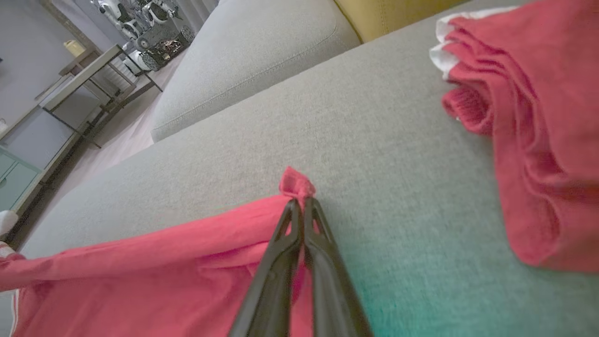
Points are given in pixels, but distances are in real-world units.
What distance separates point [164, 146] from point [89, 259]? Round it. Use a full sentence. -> The estimated distance from point [89, 259] to point [164, 146] is 9 in.
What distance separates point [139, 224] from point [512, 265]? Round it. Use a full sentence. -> The estimated distance from point [512, 265] to point [139, 224] is 12 in.
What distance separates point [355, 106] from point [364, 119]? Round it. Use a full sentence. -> The estimated distance from point [364, 119] to point [355, 106] is 1 in.
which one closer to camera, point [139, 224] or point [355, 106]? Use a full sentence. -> When point [139, 224] and point [355, 106] are compared by distance to the camera, the closer is point [355, 106].
